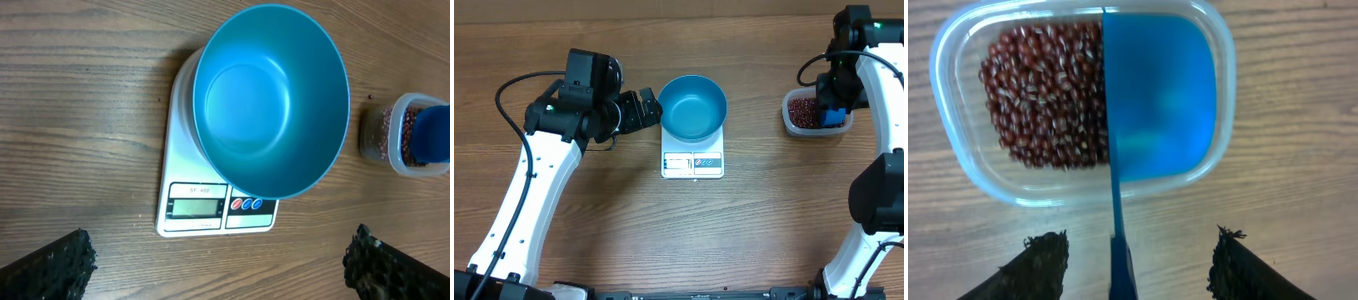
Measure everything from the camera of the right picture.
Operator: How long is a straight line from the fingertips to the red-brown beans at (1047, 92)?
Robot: 4.4 inches
